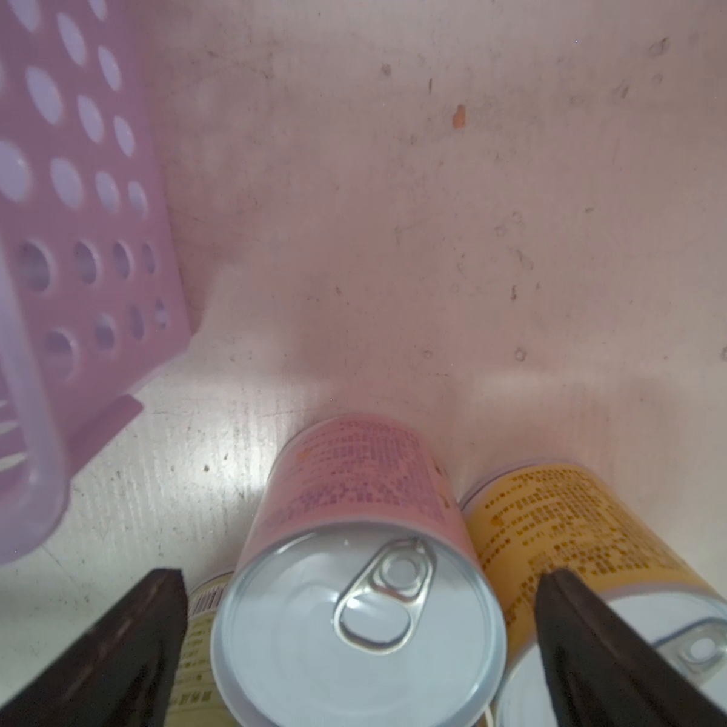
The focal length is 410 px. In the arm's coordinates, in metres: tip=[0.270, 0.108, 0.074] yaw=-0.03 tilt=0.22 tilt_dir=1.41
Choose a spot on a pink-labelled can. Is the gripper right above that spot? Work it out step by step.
Pink-labelled can: at (358, 498)
Where the gripper would land: (372, 572)
Gap right in the image: about -0.003 m
Gap up in the image: about 0.015 m
Image right, in the arm's axes = (cos(yaw), sin(yaw)) = (cos(-0.03), sin(-0.03)) = (1.000, -0.030)
Image up, in the arm's axes = (-sin(yaw), cos(yaw)) = (0.030, 1.000)
Move = gap right * image right + gap up * image up = -0.003 * (1.000, -0.030) + 0.015 * (0.030, 1.000) = (-0.003, 0.015) m
New position = tip + move = (0.270, 0.108) + (-0.003, 0.015) = (0.267, 0.123) m
Length of the move = sqrt((-0.003)^2 + 0.015^2) = 0.015 m
Lined up (within 0.02 m)? 0.015 < 0.02, so yes
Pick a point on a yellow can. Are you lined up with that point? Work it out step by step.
Yellow can: at (574, 522)
Where the gripper would land: (372, 572)
Gap right in the image: about 0.066 m
Gap up in the image: about -0.005 m (measured parallel to the ground, though from here the point appears above the landing spot)
Image right, in the arm's axes = (cos(yaw), sin(yaw)) = (cos(-0.03), sin(-0.03)) = (1.000, -0.030)
Image up, in the arm's axes = (-sin(yaw), cos(yaw)) = (0.030, 1.000)
Move = gap right * image right + gap up * image up = 0.066 * (1.000, -0.030) + (-0.005) * (0.030, 1.000) = (0.066, -0.007) m
New position = tip + move = (0.270, 0.108) + (0.066, -0.007) = (0.336, 0.101) m
Length of the move = sqrt(0.066^2 + (-0.007)^2) = 0.066 m
Lined up (within 0.02 m)? 0.066 >= 0.02, so no
